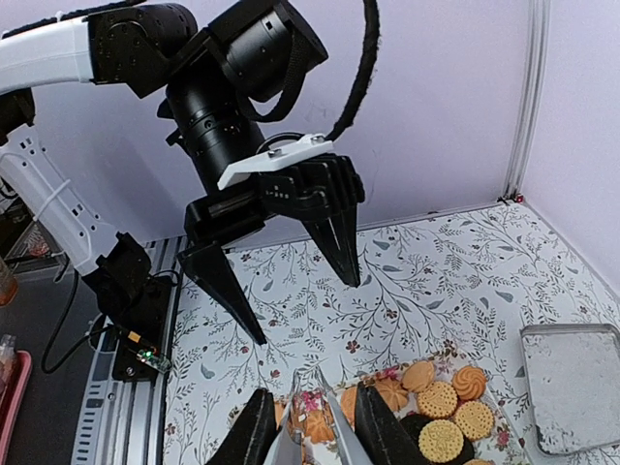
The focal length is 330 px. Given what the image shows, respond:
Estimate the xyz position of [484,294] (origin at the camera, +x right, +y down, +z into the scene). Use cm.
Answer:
(26.1, 9.7, 44.4)

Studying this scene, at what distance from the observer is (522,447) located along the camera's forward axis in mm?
259

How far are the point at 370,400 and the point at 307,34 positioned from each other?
0.203 m

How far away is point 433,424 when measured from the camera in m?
0.285

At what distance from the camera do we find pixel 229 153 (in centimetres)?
21.4

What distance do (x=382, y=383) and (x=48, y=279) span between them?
0.676 meters

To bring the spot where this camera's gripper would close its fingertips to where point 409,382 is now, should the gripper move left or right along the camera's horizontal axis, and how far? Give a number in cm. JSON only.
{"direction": "right", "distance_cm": 11.0}

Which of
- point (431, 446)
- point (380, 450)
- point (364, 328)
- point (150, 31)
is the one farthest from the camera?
point (364, 328)

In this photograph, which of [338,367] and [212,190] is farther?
[338,367]

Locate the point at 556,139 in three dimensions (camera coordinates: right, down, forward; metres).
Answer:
(0.485, -0.179, 0.512)

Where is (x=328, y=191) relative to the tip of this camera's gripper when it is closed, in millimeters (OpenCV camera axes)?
(6, -69, 46)

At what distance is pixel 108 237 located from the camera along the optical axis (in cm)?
35.6

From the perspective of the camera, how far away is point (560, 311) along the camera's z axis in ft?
1.289

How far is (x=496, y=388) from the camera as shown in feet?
1.066

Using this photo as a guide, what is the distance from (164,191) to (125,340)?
0.944ft

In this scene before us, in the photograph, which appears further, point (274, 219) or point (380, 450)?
point (274, 219)

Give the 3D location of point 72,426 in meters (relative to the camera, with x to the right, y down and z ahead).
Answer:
(-0.319, 0.262, 0.306)

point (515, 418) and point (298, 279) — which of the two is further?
point (298, 279)

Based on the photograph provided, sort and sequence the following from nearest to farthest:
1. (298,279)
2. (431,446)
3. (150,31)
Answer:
(150,31) → (431,446) → (298,279)

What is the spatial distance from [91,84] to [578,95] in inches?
33.32

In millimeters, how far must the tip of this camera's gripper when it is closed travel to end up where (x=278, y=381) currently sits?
312

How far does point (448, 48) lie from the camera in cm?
48.4

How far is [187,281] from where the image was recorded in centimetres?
52.5

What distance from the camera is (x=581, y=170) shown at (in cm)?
46.2

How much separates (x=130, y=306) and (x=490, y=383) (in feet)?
1.545

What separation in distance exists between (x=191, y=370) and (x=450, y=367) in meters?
0.331

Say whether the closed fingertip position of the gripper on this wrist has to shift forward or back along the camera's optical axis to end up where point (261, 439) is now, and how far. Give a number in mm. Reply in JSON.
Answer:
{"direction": "back", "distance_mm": 22}
